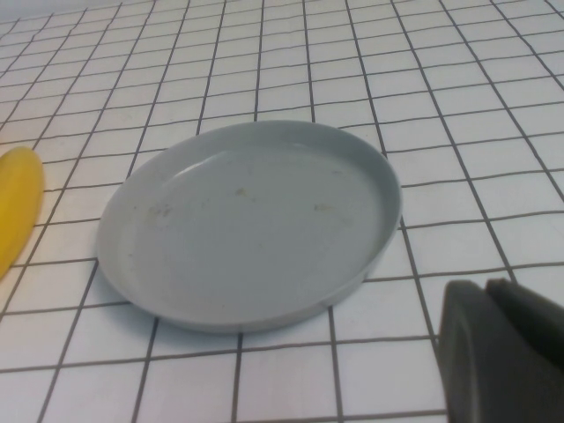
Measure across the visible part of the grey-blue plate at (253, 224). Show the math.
Real span: about 18.3 cm
Opposite edges: (97, 242), (400, 212)
Apparent span = sqrt((400 - 97)^2 + (242 - 212)^2) = 304 px
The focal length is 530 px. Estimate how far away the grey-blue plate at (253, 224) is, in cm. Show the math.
Distance from the camera = focal length * real span / apparent span = 530 * 18.3 / 304 = 31.9 cm
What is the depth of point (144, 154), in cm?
41.6
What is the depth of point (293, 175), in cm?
37.0
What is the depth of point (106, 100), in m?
0.487
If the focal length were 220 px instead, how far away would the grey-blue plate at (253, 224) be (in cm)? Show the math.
Distance from the camera = focal length * real span / apparent span = 220 * 18.3 / 304 = 13.2 cm
